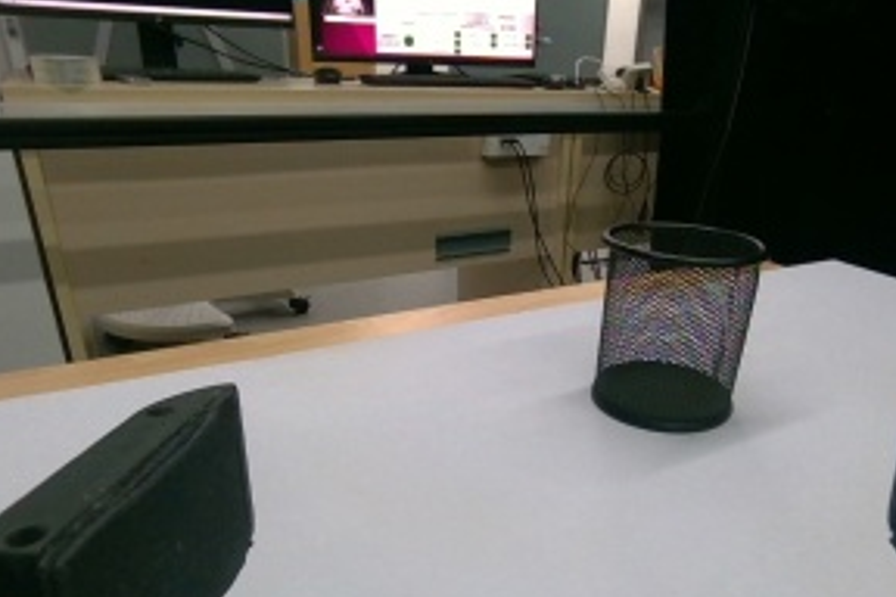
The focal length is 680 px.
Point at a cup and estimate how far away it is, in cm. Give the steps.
Location: (686, 265)
Endpoints: (601, 321), (743, 333)
Size in pixels = √((743 − 601)² + (333 − 321)²) = 143 px
Physical size ≈ 7.6 cm
Depth = focal length × physical size / size in pixels = 680 × 7.6 / 143 = 36.1 cm
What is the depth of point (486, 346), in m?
0.479
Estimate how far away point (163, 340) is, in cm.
186.2
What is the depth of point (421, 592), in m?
0.255
